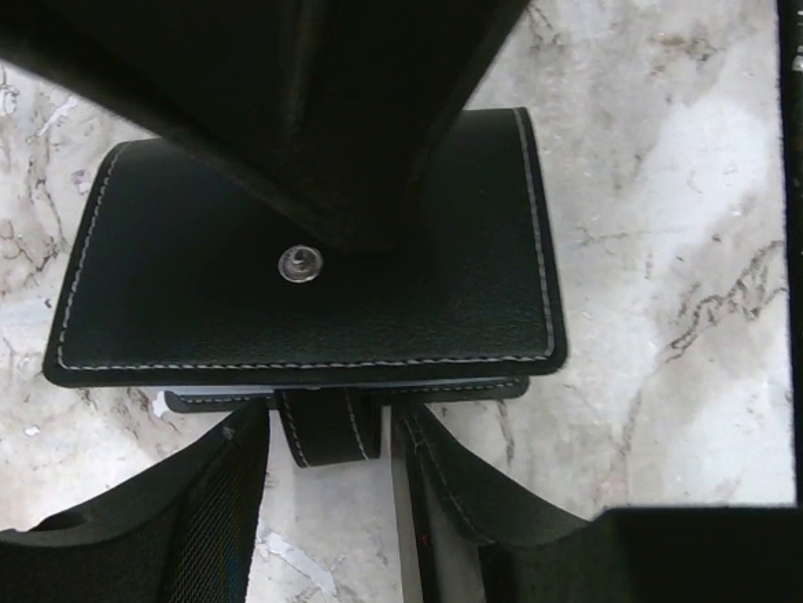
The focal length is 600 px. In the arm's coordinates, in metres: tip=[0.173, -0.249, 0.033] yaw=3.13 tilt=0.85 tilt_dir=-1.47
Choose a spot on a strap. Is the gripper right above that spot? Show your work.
Strap: pixel (328, 427)
Going straight down, the gripper lands at: (329, 411)
Error right in the image ≈ -0.001 m
Error up in the image ≈ -0.005 m
Image right, in the arm's axes = (cos(yaw), sin(yaw)) = (cos(3.13), sin(3.13)) = (-1.000, 0.012)
Image up, in the arm's axes = (-sin(yaw), cos(yaw)) = (-0.012, -1.000)
Move = error right × image right + error up × image up = -0.001 × (-1.000, 0.012) + (-0.005) × (-0.012, -1.000) = (0.001, 0.005) m
Goal = tip + move = (0.173, -0.249) + (0.001, 0.005) = (0.174, -0.244) m
Length of the move = √(0.001² + 0.005²) = 0.005 m
Lined up (within 0.02 m)? 0.005 < 0.02, so yes
